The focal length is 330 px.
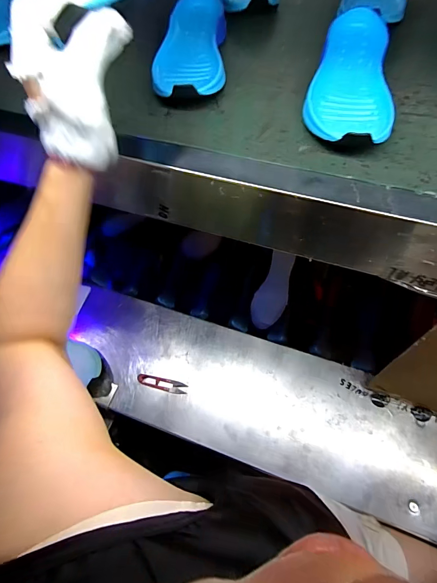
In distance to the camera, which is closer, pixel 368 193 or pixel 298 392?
pixel 368 193

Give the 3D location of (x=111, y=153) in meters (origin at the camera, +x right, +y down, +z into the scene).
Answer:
(-0.104, -0.134, 0.316)

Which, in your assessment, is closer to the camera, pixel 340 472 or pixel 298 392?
pixel 340 472

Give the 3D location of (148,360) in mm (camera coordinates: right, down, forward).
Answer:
(-141, 138, 652)

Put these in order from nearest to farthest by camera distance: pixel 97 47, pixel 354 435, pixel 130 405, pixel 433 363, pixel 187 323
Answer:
1. pixel 97 47
2. pixel 433 363
3. pixel 354 435
4. pixel 130 405
5. pixel 187 323

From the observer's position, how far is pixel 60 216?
31.0 cm

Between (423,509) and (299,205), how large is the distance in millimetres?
547

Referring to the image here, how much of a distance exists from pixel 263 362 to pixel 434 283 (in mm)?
352

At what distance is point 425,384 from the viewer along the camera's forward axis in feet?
1.694

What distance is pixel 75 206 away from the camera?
0.315 m

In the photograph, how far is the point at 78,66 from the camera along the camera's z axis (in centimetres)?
26.7

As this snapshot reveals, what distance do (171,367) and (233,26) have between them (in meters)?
0.597

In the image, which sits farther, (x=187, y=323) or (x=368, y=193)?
(x=187, y=323)

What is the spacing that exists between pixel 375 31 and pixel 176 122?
0.911ft

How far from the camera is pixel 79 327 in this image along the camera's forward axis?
69.3 centimetres

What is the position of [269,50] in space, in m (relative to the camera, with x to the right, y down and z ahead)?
(0.077, -0.366, 0.494)

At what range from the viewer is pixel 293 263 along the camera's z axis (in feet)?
2.317

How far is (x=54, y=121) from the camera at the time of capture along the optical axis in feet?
0.911

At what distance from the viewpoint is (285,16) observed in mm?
525

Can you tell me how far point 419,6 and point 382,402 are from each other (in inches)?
28.68

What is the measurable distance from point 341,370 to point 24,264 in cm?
54.9

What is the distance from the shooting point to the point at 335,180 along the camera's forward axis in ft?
1.079

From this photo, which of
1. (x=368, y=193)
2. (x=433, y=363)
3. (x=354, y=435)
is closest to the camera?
(x=368, y=193)
